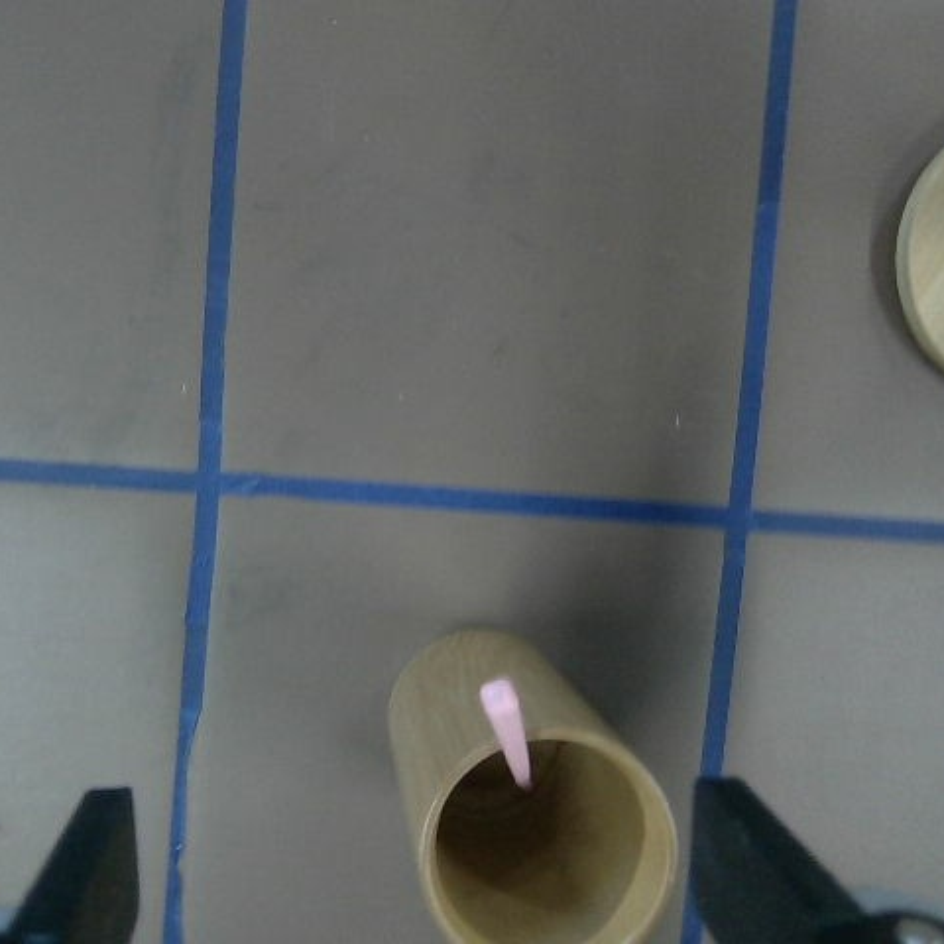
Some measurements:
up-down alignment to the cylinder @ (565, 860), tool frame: 0.10 meters down.
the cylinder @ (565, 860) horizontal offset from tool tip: 0.07 meters to the right.
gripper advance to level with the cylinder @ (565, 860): 0.17 meters.
